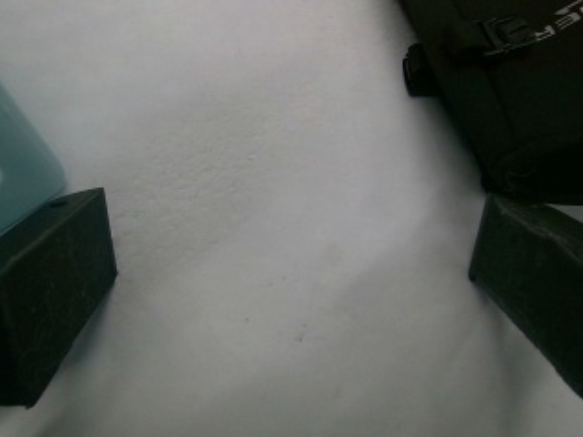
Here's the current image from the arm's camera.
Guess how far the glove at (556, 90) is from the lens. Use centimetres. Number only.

9.8

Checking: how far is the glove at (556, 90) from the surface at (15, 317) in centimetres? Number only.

12.2

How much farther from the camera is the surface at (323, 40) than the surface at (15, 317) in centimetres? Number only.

7.6

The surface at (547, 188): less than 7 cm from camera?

nope

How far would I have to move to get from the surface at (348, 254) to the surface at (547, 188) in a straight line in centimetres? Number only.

4.8

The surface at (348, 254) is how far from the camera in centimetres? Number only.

10.3

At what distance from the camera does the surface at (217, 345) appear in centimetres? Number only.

9.1

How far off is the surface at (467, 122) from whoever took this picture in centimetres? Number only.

10.1

